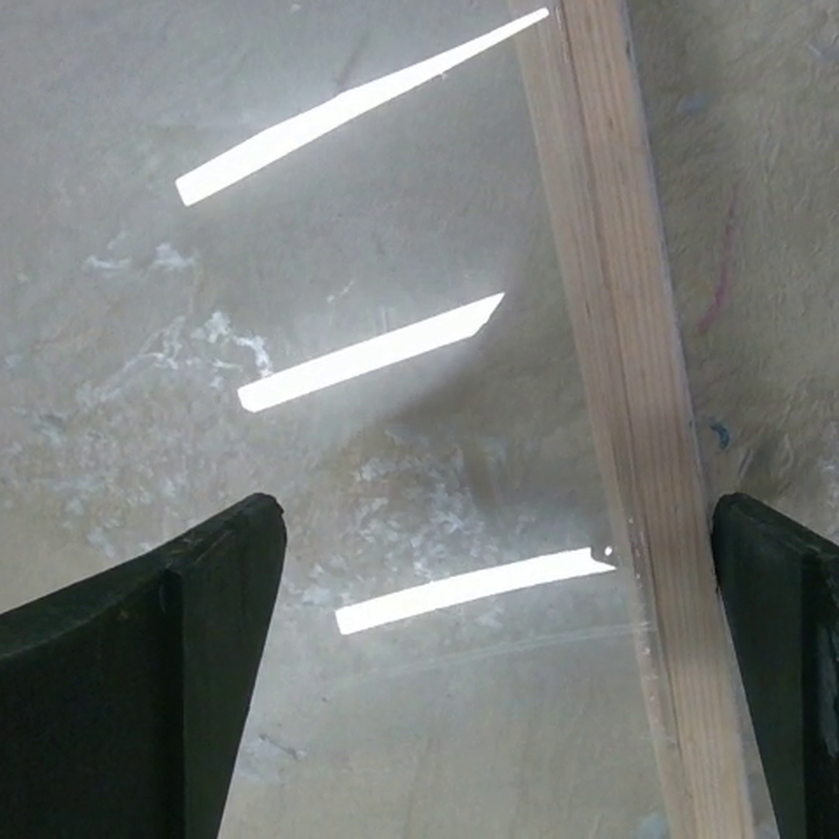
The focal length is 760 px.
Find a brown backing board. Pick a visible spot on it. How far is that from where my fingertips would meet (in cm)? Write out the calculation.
Where the fingertips would meet: pixel (496, 509), depth ≈ 15.0 cm
Brown backing board: pixel (581, 79), depth ≈ 13.8 cm
Forward = object depth - fingertip depth = 13.8 - 15.0 = -1.2 cm
Right of the fingertips ≈ 1.6 cm
Down from the fingertips ≈ -8.0 cm
Total distance = sqrt(forward^2 + right^2 + down^2) = sqrt((-1.2)^2 + 1.6^2 + (-8.0)^2) = 8.2 cm
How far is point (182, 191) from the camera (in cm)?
16.4
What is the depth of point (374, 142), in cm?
15.2
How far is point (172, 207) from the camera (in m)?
0.165
